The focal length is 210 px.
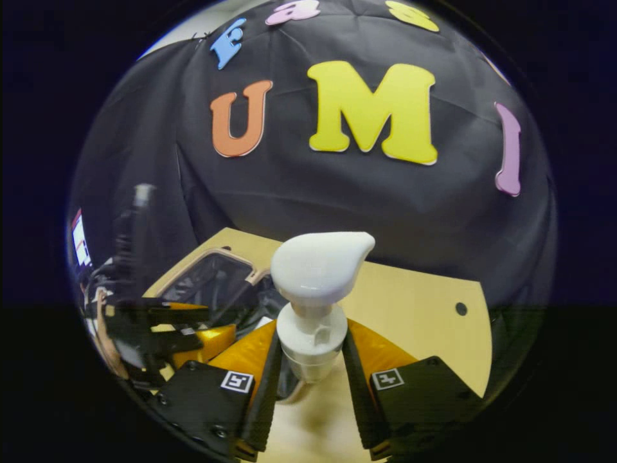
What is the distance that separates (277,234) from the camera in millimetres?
731

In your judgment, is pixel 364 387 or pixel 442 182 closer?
pixel 364 387

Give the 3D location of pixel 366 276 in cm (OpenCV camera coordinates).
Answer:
(16.5, 14.1, 57.3)

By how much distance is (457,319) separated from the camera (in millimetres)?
391

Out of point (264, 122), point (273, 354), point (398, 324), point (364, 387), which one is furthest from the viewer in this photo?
point (264, 122)

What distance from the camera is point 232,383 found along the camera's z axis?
0.192 feet

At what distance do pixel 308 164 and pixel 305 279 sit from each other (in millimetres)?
584

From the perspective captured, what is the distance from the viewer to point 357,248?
0.312ft

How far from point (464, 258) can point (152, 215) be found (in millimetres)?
1185

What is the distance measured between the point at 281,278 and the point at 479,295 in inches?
25.84

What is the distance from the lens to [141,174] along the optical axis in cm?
61.8

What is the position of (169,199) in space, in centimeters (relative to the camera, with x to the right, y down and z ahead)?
(-52.4, -15.5, 67.3)

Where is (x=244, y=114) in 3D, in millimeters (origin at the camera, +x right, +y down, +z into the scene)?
(-200, -429, 559)

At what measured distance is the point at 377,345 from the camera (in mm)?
97

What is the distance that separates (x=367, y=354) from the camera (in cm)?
9.0

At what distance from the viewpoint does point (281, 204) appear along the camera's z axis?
685 mm

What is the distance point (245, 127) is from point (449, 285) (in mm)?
829

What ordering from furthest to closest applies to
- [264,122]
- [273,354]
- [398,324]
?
[264,122] > [398,324] > [273,354]

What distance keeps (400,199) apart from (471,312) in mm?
419

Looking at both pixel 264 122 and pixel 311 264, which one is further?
pixel 264 122

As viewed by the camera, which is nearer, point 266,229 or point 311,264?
point 311,264

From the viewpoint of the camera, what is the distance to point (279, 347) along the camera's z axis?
0.108 meters

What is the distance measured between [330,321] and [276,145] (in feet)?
2.030
